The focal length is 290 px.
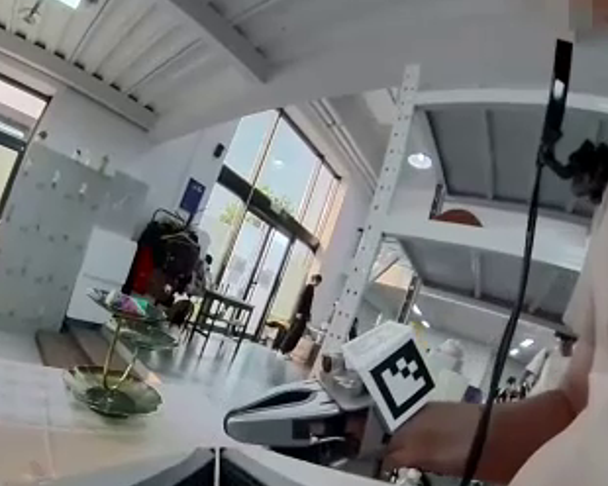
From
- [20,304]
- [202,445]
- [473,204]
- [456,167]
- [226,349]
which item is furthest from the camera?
[226,349]

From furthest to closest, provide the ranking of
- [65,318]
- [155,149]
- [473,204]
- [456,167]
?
[155,149]
[65,318]
[473,204]
[456,167]

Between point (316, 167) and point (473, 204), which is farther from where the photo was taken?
point (316, 167)

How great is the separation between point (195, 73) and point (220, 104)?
390mm

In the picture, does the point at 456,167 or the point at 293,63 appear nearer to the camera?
the point at 456,167

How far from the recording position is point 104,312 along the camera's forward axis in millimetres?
2680

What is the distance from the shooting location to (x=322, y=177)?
6.789 metres

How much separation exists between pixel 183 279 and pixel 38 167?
215.4 centimetres

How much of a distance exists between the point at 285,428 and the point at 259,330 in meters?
5.644

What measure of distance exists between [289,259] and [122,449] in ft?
18.934

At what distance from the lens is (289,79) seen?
7.205 ft

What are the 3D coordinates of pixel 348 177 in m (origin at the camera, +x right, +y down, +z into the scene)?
(1.025, -1.512, 7.123)

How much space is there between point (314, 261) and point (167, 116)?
4455 millimetres

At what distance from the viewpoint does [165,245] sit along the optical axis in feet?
10.387

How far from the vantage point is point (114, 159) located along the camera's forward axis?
3044 millimetres

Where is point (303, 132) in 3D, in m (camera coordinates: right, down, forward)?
(0.031, -2.229, 6.090)

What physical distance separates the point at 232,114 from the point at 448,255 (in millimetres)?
2346

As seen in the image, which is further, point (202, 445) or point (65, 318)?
point (65, 318)

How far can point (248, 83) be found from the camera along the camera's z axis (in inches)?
96.05

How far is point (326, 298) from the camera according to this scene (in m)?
6.826

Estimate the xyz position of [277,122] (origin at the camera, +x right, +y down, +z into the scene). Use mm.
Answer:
(-422, -2245, 5533)

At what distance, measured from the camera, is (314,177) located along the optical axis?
21.624ft

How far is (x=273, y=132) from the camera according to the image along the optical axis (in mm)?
5481
